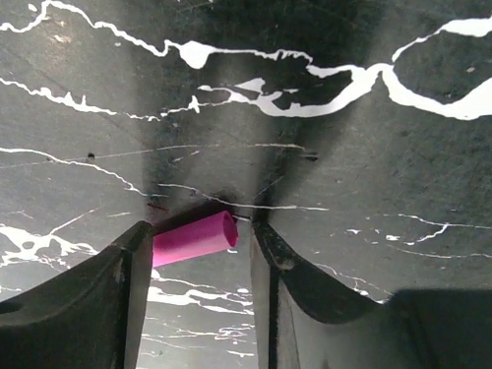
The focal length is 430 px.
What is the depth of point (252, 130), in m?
0.113
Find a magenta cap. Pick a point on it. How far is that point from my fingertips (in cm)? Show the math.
Where the fingertips would meet: pixel (199, 232), depth: about 14.9 cm
Magenta cap: pixel (205, 236), depth: about 14.3 cm
Forward = object depth - fingertip depth = 14.3 - 14.9 = -0.6 cm
Right of the fingertips: about 0.2 cm
Down from the fingertips: about 0.1 cm
Distance = sqrt(forward^2 + right^2 + down^2) = sqrt((-0.6)^2 + 0.2^2 + 0.1^2) = 0.6 cm
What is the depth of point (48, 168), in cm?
13.7
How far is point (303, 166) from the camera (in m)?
0.122
